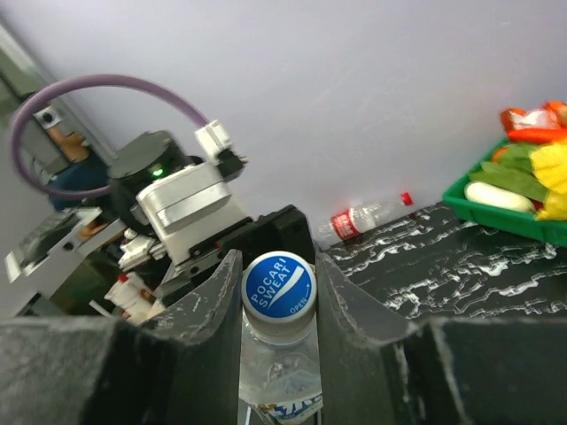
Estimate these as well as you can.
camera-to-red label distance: 81.9 cm.
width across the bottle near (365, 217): 6.3 cm.
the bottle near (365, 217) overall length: 23.3 cm.
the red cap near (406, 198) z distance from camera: 78.4 cm.
